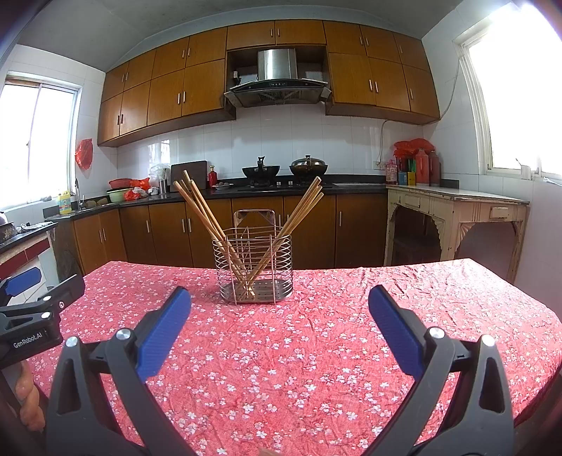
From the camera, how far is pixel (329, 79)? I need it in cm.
about 148.6 cm
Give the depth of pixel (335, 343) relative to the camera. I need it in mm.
about 278 mm
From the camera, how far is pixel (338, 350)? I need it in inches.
about 10.3 in
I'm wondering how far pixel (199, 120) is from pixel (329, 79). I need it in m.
about 1.257 m
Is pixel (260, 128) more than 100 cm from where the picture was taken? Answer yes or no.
yes
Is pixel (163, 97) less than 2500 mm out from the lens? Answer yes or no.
yes
